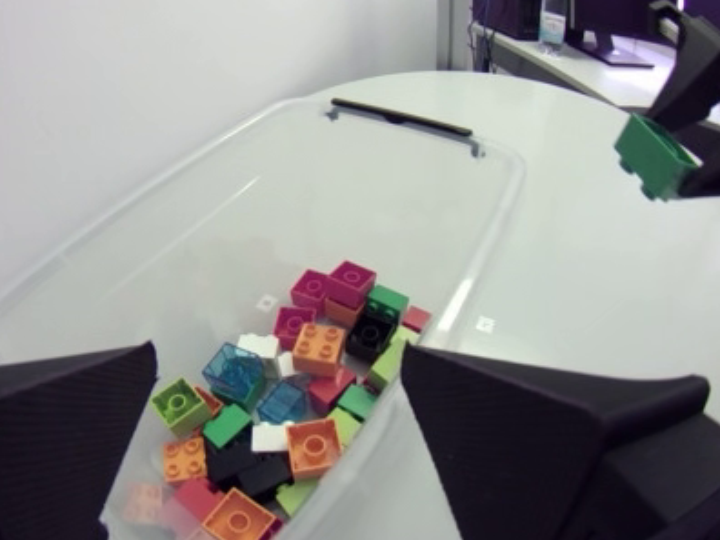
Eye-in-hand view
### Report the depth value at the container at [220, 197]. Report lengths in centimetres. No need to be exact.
26 cm.

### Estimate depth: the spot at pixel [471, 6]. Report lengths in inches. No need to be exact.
49 in.

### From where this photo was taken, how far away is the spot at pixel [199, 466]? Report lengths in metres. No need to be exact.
0.24 m.

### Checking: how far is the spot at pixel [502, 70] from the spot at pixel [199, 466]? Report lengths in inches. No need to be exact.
56 in.

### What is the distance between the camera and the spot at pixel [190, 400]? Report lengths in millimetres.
263 mm.

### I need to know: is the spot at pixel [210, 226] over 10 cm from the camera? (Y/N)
Y.

